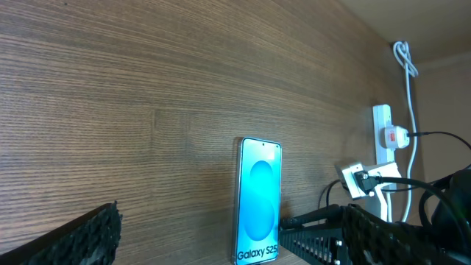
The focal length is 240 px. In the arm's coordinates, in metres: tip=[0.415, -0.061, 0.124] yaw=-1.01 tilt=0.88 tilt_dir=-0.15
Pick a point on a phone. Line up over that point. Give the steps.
Phone: pixel (259, 169)
Going straight down, the gripper lands at: (132, 192)
Offset right in the picture ~ 0.144 m
Offset up in the picture ~ 0.023 m
Picture right, in the arm's axes = (cos(yaw), sin(yaw)) = (cos(-1.01), sin(-1.01)) = (0.532, -0.847)
Picture up, in the arm's axes = (-sin(yaw), cos(yaw)) = (0.847, 0.532)
Move = offset right * picture right + offset up * picture up = 0.144 * (0.532, -0.847) + 0.023 * (0.847, 0.532) = (0.096, -0.110) m
Goal = tip + move = (0.415, -0.061) + (0.096, -0.110) = (0.511, -0.171) m
Distance to move = sqrt(0.096**2 + (-0.110)**2) = 0.146 m
Lined up before the move (within 0.02 m)? 0.146 >= 0.02, so no
